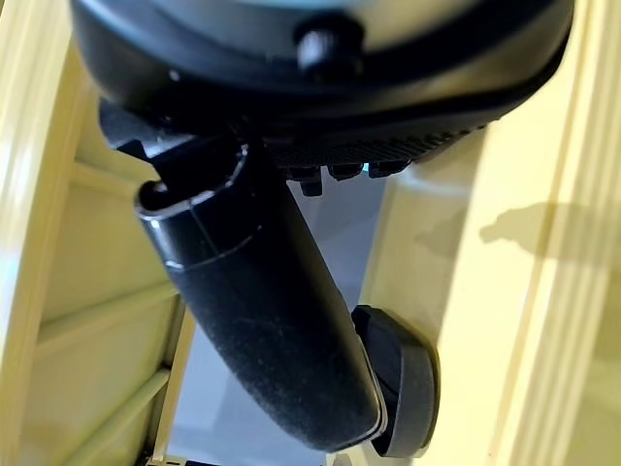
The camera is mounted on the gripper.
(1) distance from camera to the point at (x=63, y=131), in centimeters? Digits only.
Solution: 20.4
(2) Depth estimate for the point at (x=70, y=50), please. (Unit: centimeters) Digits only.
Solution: 20.0
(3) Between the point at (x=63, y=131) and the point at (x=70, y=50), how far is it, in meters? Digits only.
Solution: 0.055
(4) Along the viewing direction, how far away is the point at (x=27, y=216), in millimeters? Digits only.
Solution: 197
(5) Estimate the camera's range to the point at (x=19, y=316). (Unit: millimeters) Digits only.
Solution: 201
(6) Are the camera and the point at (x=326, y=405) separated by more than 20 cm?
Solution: no
